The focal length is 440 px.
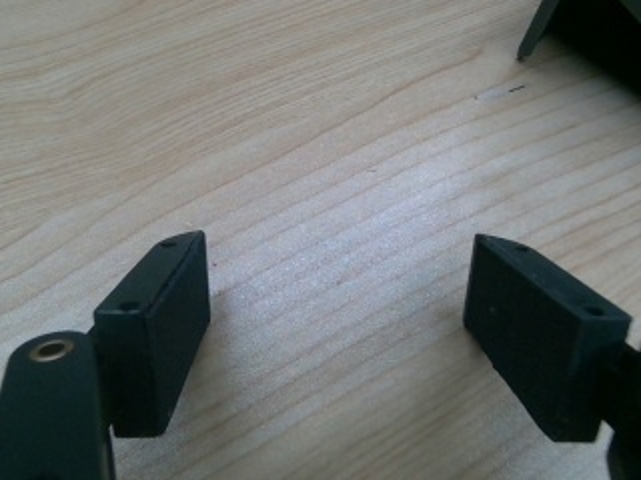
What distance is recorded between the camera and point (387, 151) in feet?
0.445

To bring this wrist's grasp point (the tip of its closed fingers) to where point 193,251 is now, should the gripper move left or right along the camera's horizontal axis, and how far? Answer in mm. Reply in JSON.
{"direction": "left", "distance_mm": 28}

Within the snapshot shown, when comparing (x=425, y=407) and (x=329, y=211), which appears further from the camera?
(x=329, y=211)

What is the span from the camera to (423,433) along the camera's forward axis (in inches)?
3.83

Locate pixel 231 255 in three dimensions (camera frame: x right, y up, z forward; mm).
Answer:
(-24, -4, 116)

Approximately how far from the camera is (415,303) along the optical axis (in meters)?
0.112

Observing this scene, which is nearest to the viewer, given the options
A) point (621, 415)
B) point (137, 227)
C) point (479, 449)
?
point (621, 415)

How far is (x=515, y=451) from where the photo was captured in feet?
0.317

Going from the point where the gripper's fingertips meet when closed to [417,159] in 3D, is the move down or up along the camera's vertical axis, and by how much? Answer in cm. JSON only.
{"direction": "up", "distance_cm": 3.2}

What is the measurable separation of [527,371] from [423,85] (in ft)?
0.348

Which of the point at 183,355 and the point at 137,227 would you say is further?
the point at 137,227

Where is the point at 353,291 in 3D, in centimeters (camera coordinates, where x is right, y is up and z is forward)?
(0.8, -1.3, 11.3)

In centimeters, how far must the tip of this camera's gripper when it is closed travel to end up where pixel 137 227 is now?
5.6

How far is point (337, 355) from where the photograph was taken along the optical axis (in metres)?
0.105

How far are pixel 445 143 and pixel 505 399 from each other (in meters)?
0.076

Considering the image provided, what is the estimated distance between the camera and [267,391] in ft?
0.327

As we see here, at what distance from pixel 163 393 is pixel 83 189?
0.267 ft

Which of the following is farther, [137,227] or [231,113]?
[231,113]

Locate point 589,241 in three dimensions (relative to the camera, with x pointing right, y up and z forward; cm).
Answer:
(7.4, 0.0, 12.3)

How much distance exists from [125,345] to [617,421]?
72 mm

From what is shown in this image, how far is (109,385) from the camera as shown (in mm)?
64

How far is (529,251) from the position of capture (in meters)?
0.085

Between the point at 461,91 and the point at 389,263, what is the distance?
0.235 feet

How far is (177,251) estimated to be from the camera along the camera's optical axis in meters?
0.083

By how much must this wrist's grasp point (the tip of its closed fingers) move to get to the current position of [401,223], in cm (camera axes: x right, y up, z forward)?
(1.9, 1.2, 1.0)

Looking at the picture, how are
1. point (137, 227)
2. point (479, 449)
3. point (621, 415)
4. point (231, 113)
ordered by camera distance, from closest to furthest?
point (621, 415)
point (479, 449)
point (137, 227)
point (231, 113)
